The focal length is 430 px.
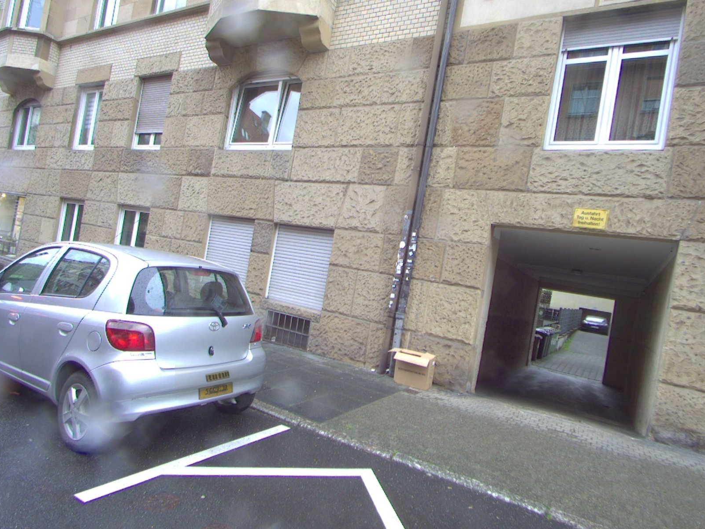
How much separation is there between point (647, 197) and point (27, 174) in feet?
53.5

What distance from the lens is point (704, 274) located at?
488cm

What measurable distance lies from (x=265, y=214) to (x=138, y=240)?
4424mm

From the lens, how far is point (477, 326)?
6.22 metres

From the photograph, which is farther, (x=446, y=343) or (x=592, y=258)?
(x=592, y=258)

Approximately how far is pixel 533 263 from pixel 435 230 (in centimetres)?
500

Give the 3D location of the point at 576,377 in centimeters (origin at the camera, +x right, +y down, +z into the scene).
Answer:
(717, 347, 1376)

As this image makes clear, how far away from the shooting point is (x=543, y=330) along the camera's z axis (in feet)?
53.8

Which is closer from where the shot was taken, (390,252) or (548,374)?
(390,252)

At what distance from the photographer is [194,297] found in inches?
154

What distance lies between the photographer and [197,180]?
9.57 m

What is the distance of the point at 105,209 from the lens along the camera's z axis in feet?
37.2

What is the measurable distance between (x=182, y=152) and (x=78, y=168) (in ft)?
14.3

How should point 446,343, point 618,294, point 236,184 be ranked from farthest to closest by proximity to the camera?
point 618,294
point 236,184
point 446,343

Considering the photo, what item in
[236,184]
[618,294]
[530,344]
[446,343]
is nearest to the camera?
[446,343]

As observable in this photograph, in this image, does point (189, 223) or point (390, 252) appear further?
point (189, 223)

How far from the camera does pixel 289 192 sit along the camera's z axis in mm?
8133

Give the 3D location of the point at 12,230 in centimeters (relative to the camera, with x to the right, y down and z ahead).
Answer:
(-1211, -114, 1569)

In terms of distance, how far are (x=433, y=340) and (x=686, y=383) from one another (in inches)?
120

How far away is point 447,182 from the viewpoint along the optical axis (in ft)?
21.7

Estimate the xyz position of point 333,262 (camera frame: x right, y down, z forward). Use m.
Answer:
(-0.32, -0.02, 7.49)

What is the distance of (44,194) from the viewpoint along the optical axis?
516 inches

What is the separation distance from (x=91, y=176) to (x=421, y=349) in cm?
1023
